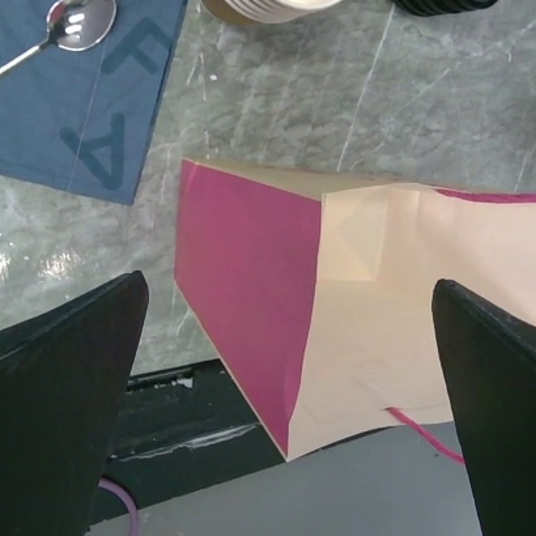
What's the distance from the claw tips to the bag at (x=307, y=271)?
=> approximately 55 millimeters
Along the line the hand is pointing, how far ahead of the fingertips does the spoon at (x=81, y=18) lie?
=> approximately 268 millimeters
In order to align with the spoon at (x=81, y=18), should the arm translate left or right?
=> left
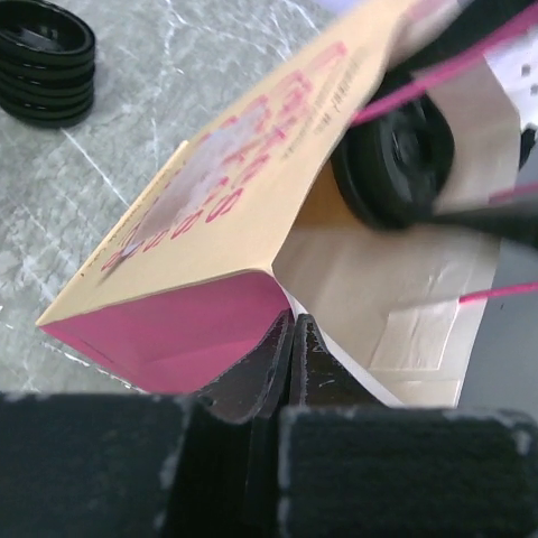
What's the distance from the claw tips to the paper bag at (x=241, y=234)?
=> approximately 35 millimeters
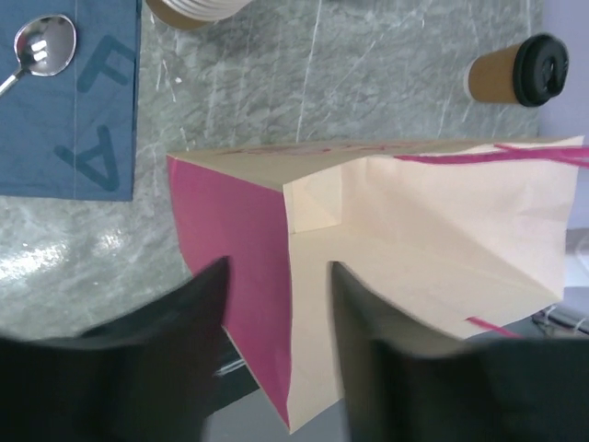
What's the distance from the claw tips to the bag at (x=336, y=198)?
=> approximately 319 millimeters
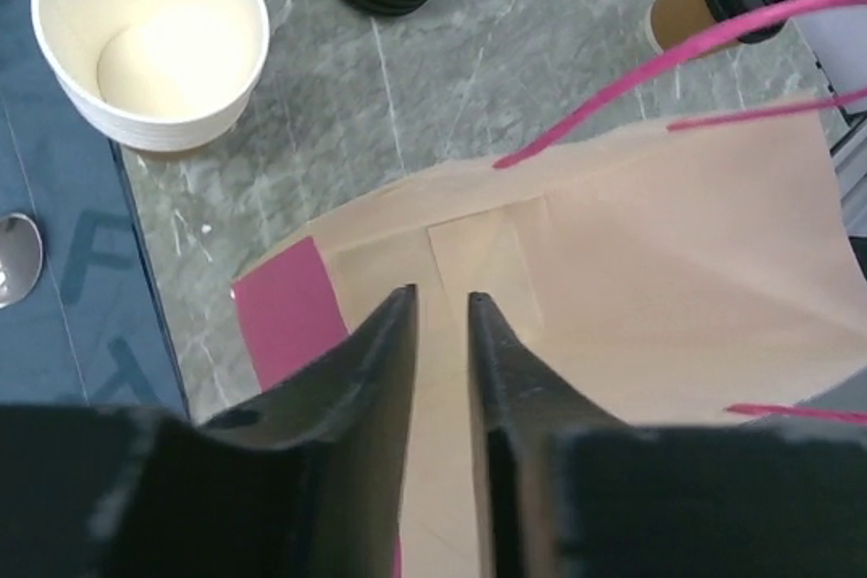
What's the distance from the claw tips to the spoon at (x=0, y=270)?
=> approximately 311 millimeters
